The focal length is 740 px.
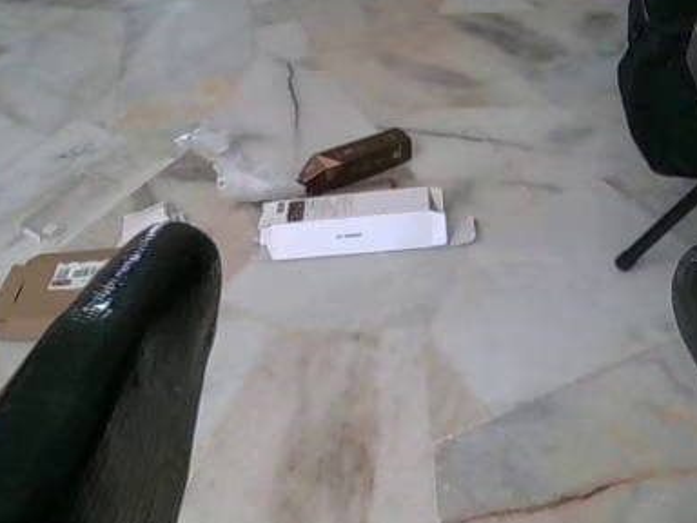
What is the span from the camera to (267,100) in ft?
4.793

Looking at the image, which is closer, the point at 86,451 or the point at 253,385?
the point at 86,451

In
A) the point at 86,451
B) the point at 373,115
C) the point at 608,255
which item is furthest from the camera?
the point at 373,115

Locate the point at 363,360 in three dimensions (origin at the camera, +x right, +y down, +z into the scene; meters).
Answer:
(0.021, 0.132, 0.980)

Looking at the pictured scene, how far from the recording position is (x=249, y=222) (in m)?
1.210

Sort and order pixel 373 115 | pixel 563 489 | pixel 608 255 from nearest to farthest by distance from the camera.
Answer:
pixel 563 489 < pixel 608 255 < pixel 373 115

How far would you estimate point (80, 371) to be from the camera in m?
0.067

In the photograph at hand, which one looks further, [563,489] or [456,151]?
[456,151]

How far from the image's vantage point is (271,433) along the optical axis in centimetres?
92.7

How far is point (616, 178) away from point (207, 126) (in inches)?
29.93

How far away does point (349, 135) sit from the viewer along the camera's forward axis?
133.5 cm

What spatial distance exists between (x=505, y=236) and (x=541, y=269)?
0.277 ft

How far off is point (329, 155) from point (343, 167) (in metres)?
0.032

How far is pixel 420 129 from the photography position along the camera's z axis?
1311 mm

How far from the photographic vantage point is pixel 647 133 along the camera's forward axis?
44.80 inches

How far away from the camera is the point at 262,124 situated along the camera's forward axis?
140.2 centimetres

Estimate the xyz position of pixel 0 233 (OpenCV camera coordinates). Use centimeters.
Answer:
(-61.3, -5.0, 130.2)

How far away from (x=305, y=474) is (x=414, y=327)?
25.0cm

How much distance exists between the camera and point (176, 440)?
0.270ft

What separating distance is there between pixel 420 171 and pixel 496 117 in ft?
0.638

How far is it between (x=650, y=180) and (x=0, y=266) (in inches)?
42.01

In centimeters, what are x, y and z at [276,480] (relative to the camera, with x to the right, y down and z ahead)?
(-8.6, 26.2, 88.0)

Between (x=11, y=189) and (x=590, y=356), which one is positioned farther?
(x=11, y=189)
